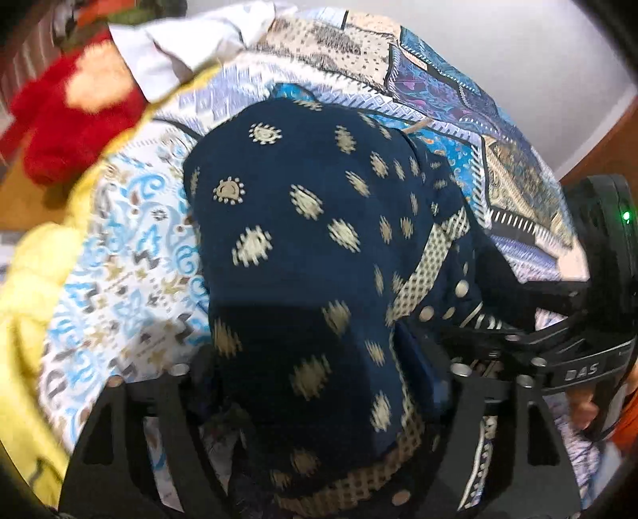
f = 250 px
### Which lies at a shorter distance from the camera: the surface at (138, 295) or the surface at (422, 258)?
surface at (138, 295)

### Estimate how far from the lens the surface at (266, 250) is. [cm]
7.1

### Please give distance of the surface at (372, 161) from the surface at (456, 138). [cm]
23.3

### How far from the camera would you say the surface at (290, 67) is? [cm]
25.6

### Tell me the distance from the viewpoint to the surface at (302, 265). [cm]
7.1

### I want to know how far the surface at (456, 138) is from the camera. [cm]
24.6

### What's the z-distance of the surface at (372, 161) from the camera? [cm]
10.0

